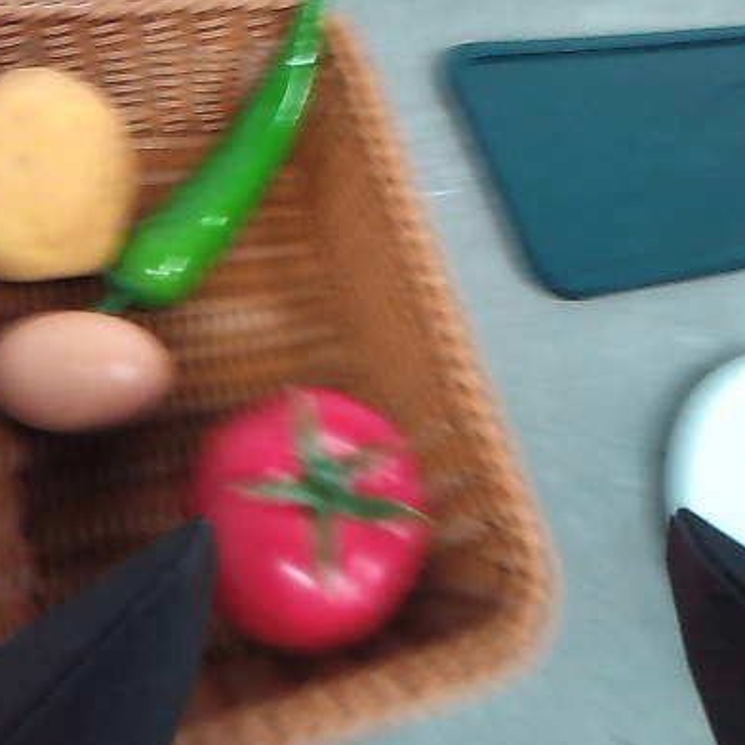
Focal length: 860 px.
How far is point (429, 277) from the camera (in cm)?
33.5
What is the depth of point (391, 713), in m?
0.259
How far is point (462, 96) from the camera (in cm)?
46.6
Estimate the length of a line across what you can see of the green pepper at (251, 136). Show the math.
Actual size ≈ 14.4 cm
Opposite edges: (135, 305), (323, 34)
Size in pixels = √((323 − 135)² + (305 − 34)²) = 330 px
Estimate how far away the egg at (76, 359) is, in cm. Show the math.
Actual size ≈ 4.2 cm
Opposite edges: (76, 311), (76, 429)
Size in pixels = 429 − 311 = 118 px
Distance from the camera = focal length × actual size / size in pixels = 860 × 4.2 / 118 = 30.6 cm
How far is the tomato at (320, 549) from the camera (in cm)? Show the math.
Actual size ≈ 8.1 cm
Opposite edges: (277, 396), (347, 642)
Size in pixels = √((347 − 277)² + (642 − 396)²) = 256 px
Distance from the camera = focal length × actual size / size in pixels = 860 × 8.1 / 256 = 27.2 cm
